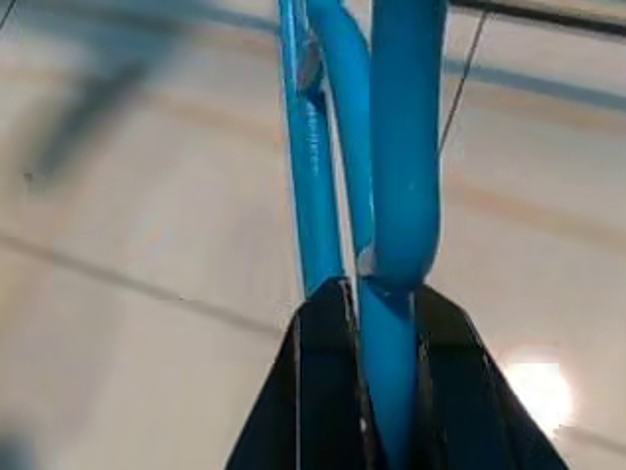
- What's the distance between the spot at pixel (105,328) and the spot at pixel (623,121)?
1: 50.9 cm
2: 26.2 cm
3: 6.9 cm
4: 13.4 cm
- 1
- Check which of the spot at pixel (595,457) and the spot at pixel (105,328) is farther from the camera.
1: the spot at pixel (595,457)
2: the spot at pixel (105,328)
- 2
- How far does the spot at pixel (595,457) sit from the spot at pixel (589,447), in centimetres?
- 0.8 cm.
